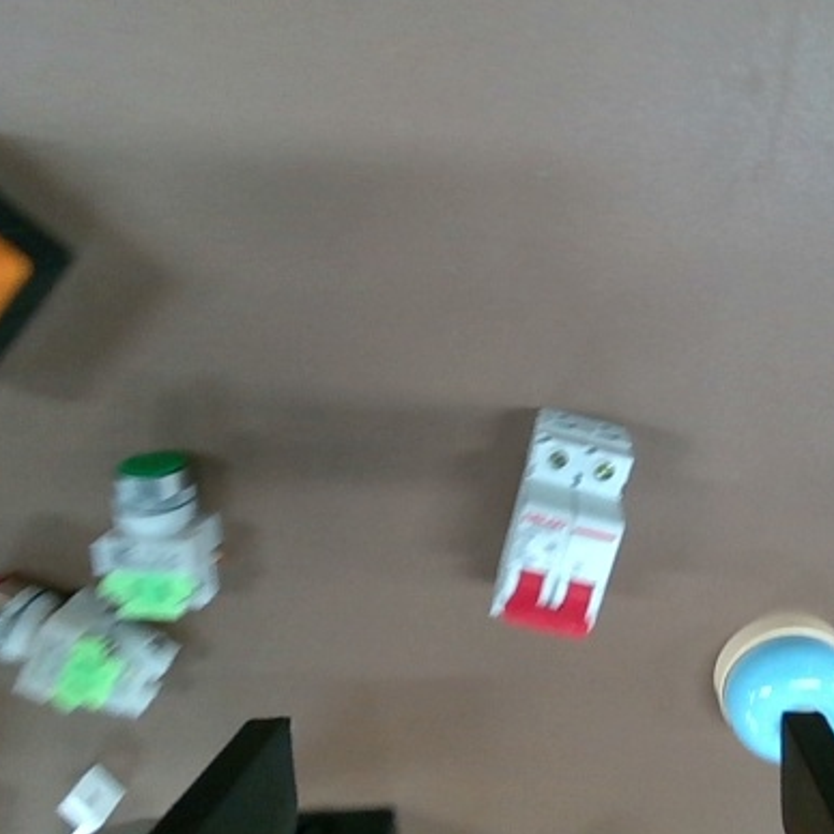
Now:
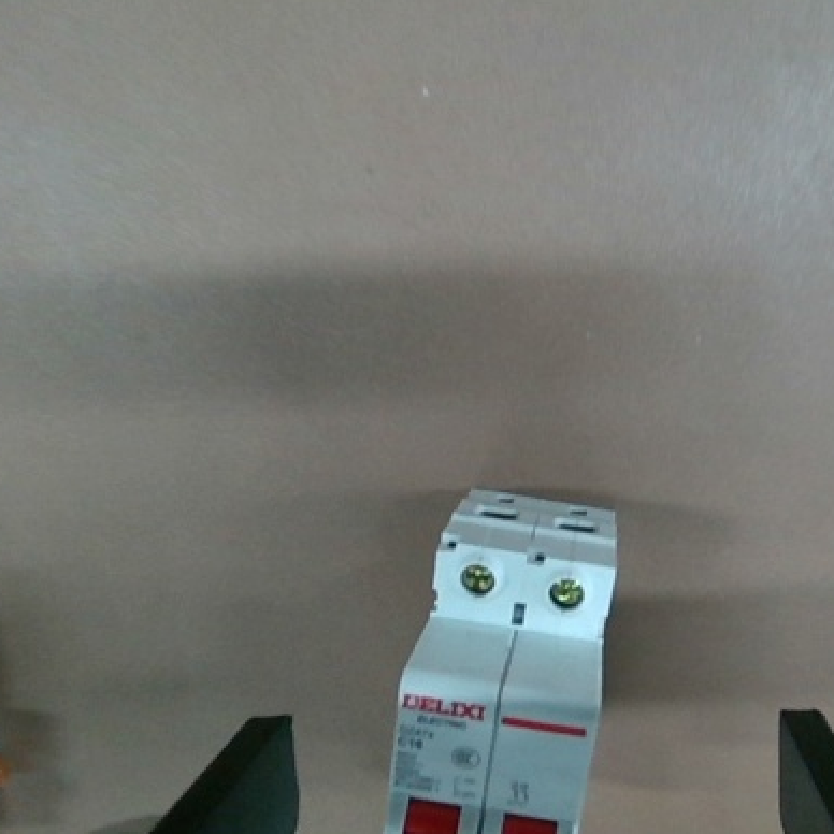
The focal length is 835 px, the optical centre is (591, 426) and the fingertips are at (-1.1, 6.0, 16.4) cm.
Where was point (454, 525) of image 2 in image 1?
[542, 428]
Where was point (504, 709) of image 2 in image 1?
[575, 525]
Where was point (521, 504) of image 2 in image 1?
[575, 419]
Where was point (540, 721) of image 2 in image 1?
[592, 532]
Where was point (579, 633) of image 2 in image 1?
[608, 492]
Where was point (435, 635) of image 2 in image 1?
[532, 487]
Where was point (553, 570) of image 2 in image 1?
[599, 458]
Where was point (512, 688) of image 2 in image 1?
[579, 515]
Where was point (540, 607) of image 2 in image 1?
[590, 476]
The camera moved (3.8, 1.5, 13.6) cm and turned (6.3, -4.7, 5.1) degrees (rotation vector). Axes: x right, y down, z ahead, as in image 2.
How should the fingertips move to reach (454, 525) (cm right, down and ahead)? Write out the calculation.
Match in image 1: (542, 428)
Lens distortion: small
Without the rotation = (542, 428) rotated by (-6.3, 4.7, -5.1) degrees = (615, 521)
Disparity in x = 615 - 454 = 161 px
Pixels from centre = 615 - 591 = 24 px
Depth = (focal length × move right - pixels from centre × move ahead) / disparity = (835 × 3.8 - 24 × 13.6) / 161 = (3173 - 326.4) / 161 = 2846.6 / 161 = 17.7 cm
Right of the camera = (x - centre x) × depth / focal length = (454 - 591) × 17.7 / 835 = -2.9 cm
Down from the camera = (y - centre y) × depth / focal length = (525 - 426) × 17.7 / 835 = 2.1 cm
Offset = (right, down, depth) - fingertips = (-2.9, 2.1, 17.7) - (-1.1, 6.0, 16.4) = (-1.8, -3.9, 1.3) cm
Between the fingers? no
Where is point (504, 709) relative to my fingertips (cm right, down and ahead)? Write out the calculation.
Match in image 1: (575, 525)
Lens distortion: small
Without the rotation = (575, 525) rotated by (-6.3, 4.7, -5.1) degrees = (657, 618)
Disparity in x = 657 - 504 = 153 px
Pixels from centre = 657 - 591 = 66 px
Depth = (focal length × move right - pixels from centre × move ahead) / disparity = (835 × 3.8 - 66 × 13.6) / 153 = (3173 - 897.6) / 153 = 2275.4 / 153 = 14.9 cm
Right of the camera = (x - centre x) × depth / focal length = (504 - 591) × 14.9 / 835 = -1.6 cm
Down from the camera = (y - centre y) × depth / focal length = (709 - 426) × 14.9 / 835 = 5.0 cm
Offset = (right, down, depth) - fingertips = (-1.6, 5.0, 14.9) - (-1.1, 6.0, 16.4) = (-0.5, -1.0, -1.5) cm
Between the fingers? maybe
